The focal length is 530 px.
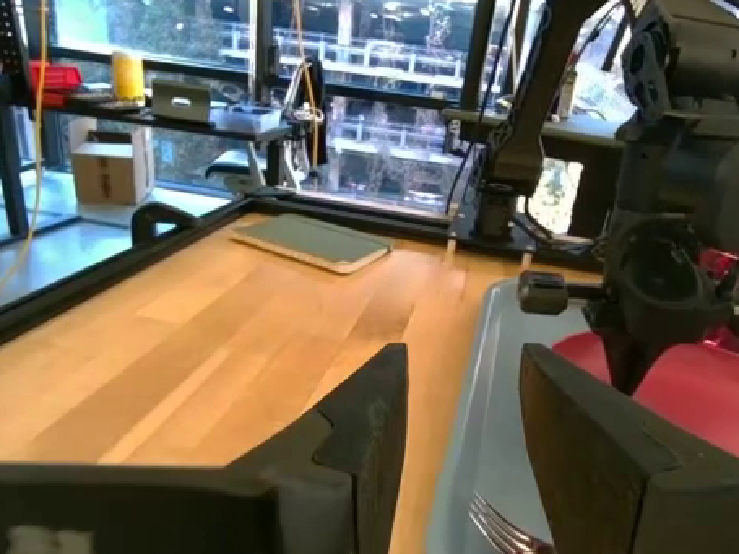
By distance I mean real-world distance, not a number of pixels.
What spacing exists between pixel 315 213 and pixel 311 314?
31.9 cm

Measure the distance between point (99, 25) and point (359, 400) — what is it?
398.5 centimetres

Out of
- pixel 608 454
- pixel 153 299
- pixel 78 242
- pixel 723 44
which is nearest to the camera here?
pixel 608 454

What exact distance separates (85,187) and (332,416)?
152.93 inches

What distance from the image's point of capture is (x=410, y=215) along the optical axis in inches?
33.28

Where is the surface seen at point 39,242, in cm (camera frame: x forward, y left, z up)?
(293.5, 174.9, 18.3)

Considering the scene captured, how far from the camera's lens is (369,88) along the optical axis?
3.182 metres

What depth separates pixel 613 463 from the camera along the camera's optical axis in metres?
0.062

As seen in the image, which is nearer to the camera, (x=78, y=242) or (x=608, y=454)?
(x=608, y=454)

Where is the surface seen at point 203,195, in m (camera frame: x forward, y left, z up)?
(3.477, 1.058, 0.524)

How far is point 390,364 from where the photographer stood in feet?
0.307

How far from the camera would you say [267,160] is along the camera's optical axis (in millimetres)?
2553

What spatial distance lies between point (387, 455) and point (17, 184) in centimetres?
346.6

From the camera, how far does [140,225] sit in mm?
681

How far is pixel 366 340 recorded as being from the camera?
19.40 inches

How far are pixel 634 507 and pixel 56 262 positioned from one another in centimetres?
310.8

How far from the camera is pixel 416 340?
500 millimetres

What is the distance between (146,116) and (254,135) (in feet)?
1.328

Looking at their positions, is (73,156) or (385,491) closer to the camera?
(385,491)

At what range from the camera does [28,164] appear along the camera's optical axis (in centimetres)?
335.2

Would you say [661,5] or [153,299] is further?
[153,299]

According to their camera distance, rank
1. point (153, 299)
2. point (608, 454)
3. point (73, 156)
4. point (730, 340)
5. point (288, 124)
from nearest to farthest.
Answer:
point (608, 454) → point (730, 340) → point (153, 299) → point (288, 124) → point (73, 156)

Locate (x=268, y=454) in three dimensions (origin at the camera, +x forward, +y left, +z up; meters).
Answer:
(0.063, 0.012, -0.021)
